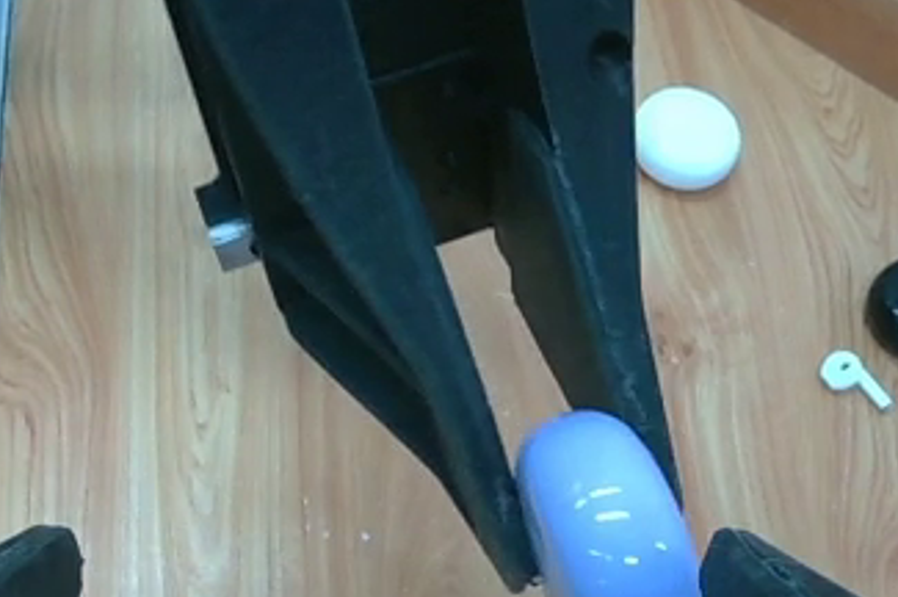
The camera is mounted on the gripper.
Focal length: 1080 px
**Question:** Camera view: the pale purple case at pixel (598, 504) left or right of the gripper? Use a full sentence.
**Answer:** In this image, the pale purple case at pixel (598, 504) sits on the gripper's right.

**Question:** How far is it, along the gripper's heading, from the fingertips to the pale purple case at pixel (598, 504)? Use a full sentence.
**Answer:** Along where the gripper points, the separation between its tips and the pale purple case at pixel (598, 504) is 1.0 cm.

